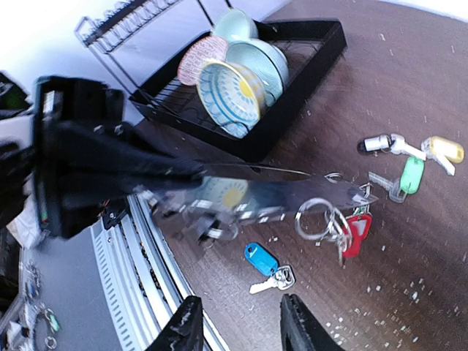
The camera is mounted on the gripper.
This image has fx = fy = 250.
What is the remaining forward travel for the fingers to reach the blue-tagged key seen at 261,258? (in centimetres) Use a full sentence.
Measured along the approach axis, the fingertips are short of the blue-tagged key seen at 261,258 by 15.0 cm.
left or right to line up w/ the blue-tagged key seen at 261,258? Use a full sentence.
Relative to the end effector, the blue-tagged key seen at 261,258 falls on the right.
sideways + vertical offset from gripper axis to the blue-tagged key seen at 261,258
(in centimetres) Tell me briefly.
Shift 2.6 cm to the right and 11.1 cm down.
